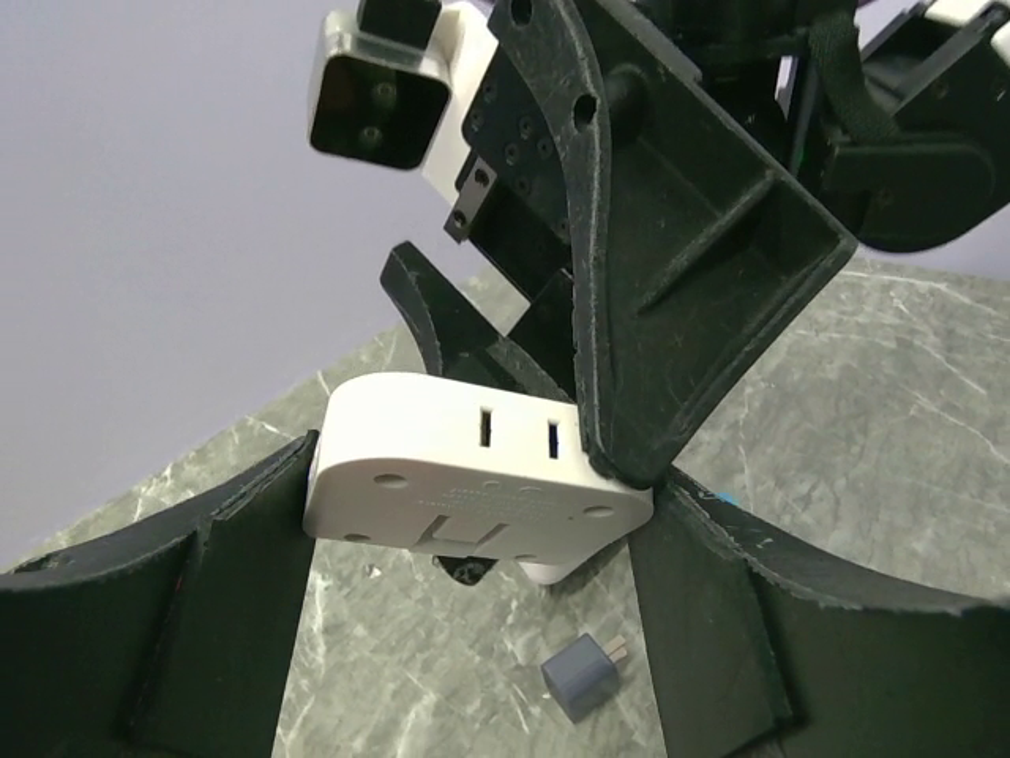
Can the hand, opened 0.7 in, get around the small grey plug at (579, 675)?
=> Nope.
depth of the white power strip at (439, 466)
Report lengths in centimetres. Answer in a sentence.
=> The camera sees the white power strip at (439, 466) at a depth of 10.0 cm.
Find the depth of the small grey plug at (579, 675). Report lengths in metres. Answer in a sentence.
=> From where the picture was taken, the small grey plug at (579, 675) is about 0.333 m away.
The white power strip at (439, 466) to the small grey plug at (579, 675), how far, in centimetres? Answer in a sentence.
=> The estimated distance from the small grey plug at (579, 675) to the white power strip at (439, 466) is 28.0 cm.
